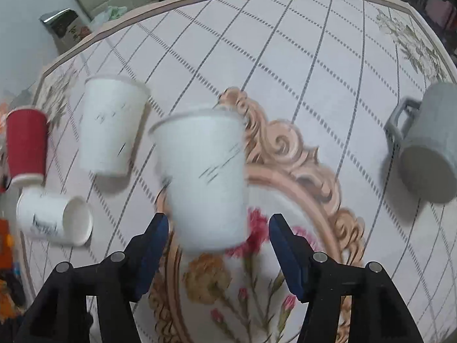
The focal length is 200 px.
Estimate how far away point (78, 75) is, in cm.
25.6
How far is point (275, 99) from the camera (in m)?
0.18
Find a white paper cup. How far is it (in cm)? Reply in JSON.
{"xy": [203, 179], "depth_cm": 11.5}
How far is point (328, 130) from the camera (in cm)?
16.4
